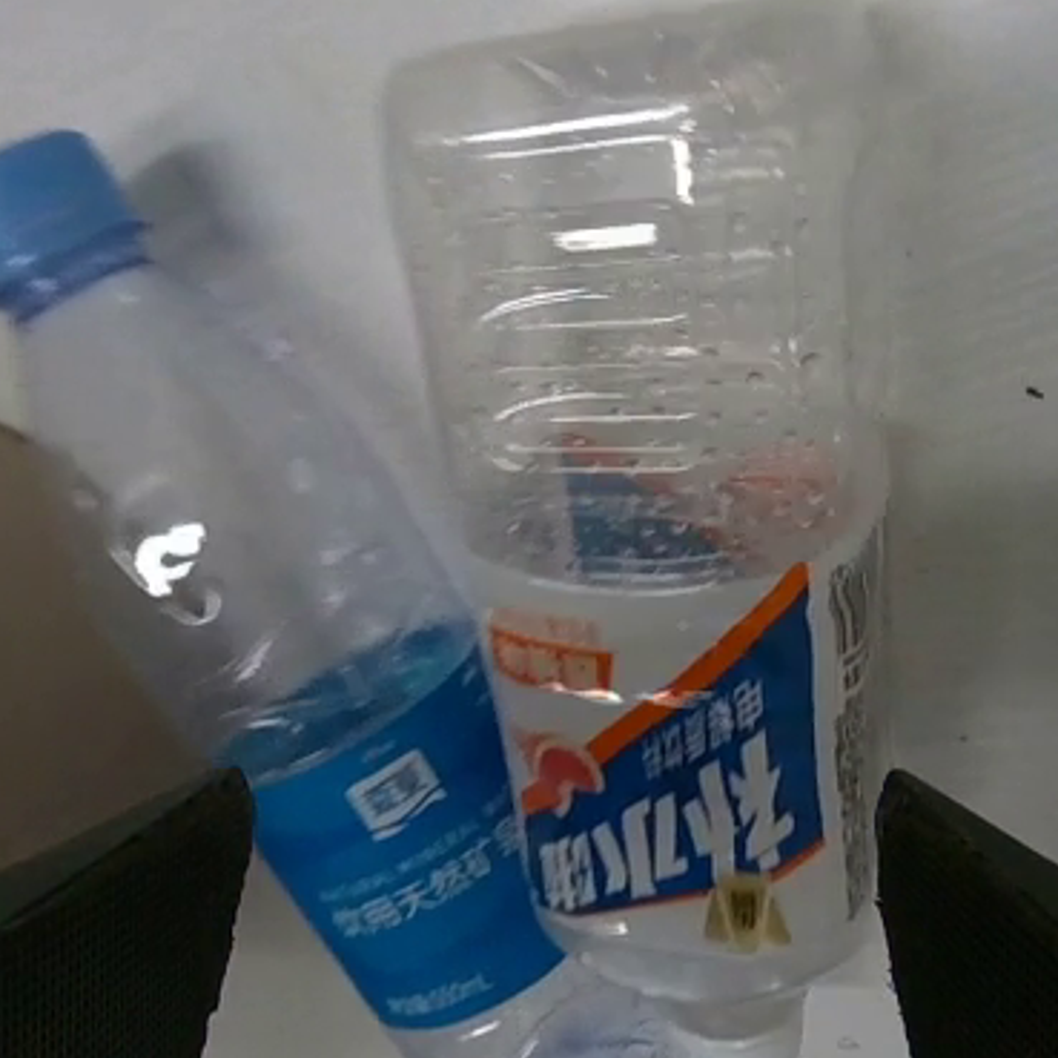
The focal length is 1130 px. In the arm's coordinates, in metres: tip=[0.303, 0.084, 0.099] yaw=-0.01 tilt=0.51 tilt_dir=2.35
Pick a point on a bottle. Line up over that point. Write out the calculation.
Bottle: pixel (285, 612)
Where the gripper would land: (626, 704)
Error right in the picture ≈ -0.075 m
Error up in the picture ≈ -0.008 m (measured parallel to the ground, though from here the point appears above the landing spot)
Picture right, in the arm's axes = (cos(yaw), sin(yaw)) = (cos(-0.01), sin(-0.01)) = (1.000, -0.010)
Picture up, in the arm's axes = (-sin(yaw), cos(yaw)) = (0.010, 1.000)
Move = error right · picture right + error up · picture up = -0.075 · (1.000, -0.010) + (-0.008) · (0.010, 1.000) = (-0.075, -0.007) m
Target = tip + move = (0.303, 0.084) + (-0.075, -0.007) = (0.228, 0.077) m
Distance to move = √((-0.075)² + (-0.007)²) = 0.075 m
Lined up before the move (within 0.02 m)? 0.075 ≥ 0.02, so no
